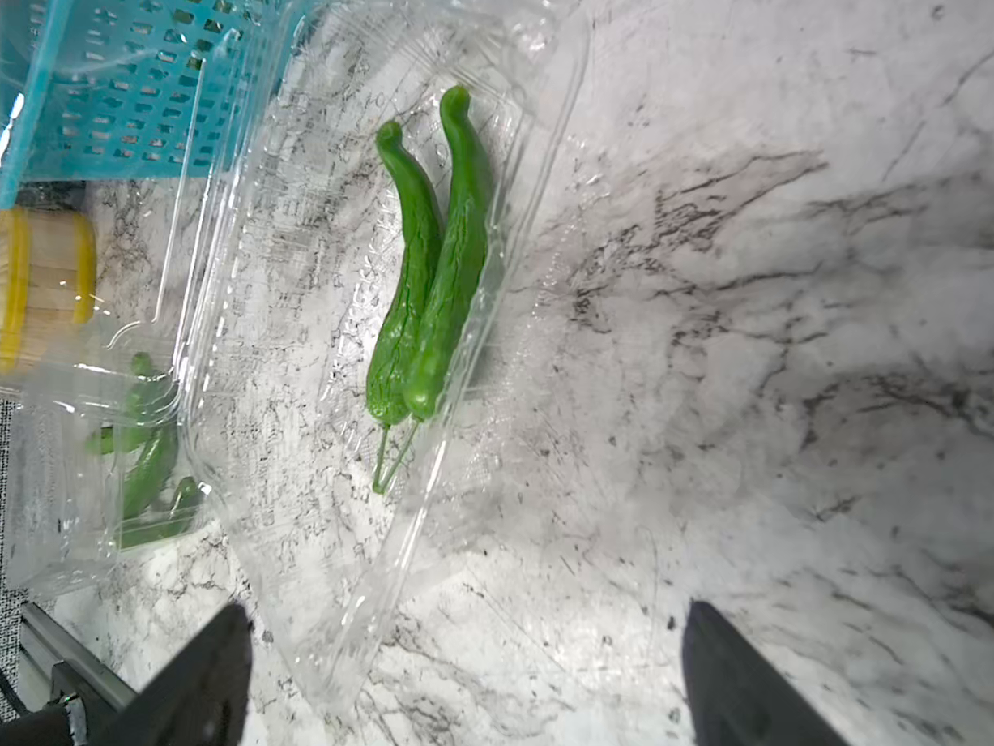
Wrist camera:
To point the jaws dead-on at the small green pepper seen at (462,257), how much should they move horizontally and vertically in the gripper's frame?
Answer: 0.1 inches left and 1.2 inches up.
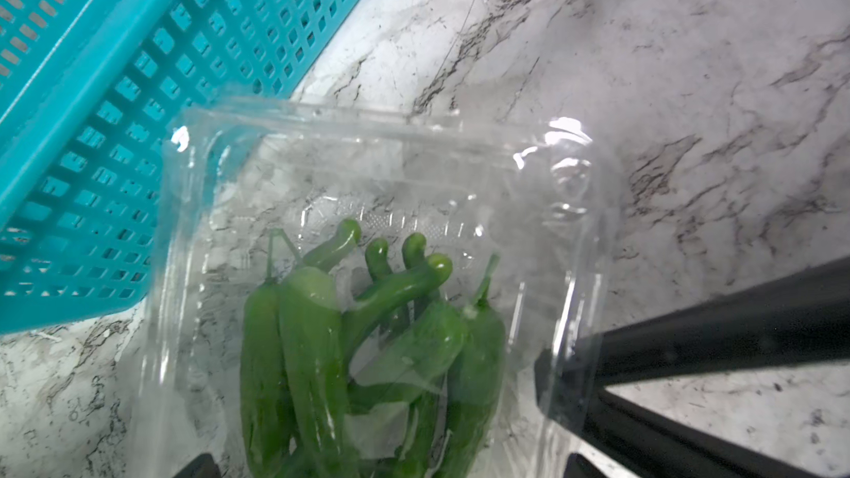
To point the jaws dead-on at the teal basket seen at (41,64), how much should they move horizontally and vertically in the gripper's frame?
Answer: 9.8 inches left and 4.0 inches up.
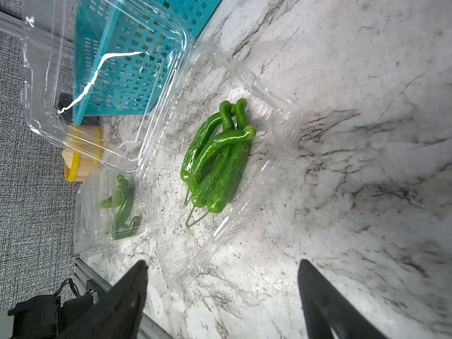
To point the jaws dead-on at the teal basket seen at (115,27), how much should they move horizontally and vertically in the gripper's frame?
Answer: 4.5 inches left and 4.7 inches up.
